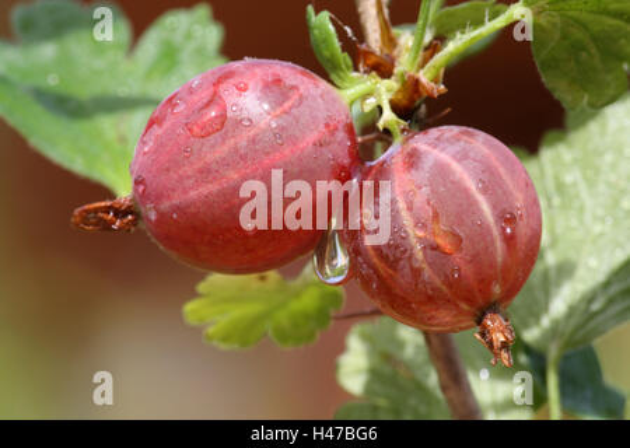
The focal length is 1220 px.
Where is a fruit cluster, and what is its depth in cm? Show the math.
Position in the image: (315, 143)
Edge pixels: (139, 143), (534, 256)
Size in pixels = sqrt((534 - 139)**2 + (256 - 143)**2) = 411 px
Physical size ~ 3.5 cm
Depth = focal length * physical size / size in pixels = 1220 * 3.5 / 411 = 10.4 cm
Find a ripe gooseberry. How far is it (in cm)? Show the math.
Position in the image: (451, 235)
Edge pixels: (448, 331), (451, 126)
Size in pixels = sqrt((451 - 448)**2 + (331 - 126)**2) = 205 px
Physical size ~ 1.7 cm
Depth = focal length * physical size / size in pixels = 1220 * 1.7 / 205 = 10.1 cm
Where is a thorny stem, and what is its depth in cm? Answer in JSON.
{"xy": [452, 377], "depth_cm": 12.1}
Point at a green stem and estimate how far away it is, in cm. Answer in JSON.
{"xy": [553, 385], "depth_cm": 14.3}
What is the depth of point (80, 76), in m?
0.169
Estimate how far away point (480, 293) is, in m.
0.104
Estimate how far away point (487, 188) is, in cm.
10.4
